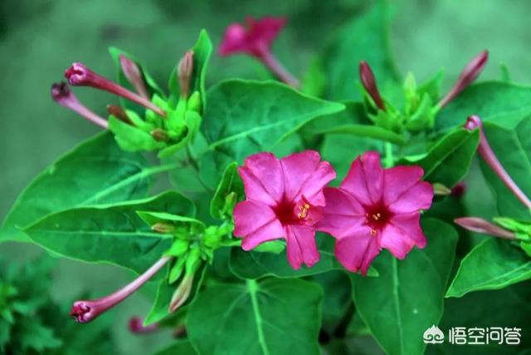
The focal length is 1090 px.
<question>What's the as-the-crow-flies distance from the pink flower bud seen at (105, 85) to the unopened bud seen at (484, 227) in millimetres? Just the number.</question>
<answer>121</answer>
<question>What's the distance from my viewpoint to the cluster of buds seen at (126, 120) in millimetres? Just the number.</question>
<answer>335</answer>
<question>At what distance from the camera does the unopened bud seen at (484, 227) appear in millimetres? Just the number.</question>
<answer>323</answer>
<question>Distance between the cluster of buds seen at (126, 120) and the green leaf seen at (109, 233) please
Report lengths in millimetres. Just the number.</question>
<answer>36</answer>
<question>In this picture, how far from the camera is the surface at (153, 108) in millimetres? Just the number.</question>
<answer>332</answer>
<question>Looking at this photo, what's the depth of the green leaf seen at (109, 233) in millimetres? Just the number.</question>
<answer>324</answer>
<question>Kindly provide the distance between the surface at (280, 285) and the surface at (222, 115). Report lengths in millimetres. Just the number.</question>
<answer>58</answer>
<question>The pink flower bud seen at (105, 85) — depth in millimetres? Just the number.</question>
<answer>326</answer>
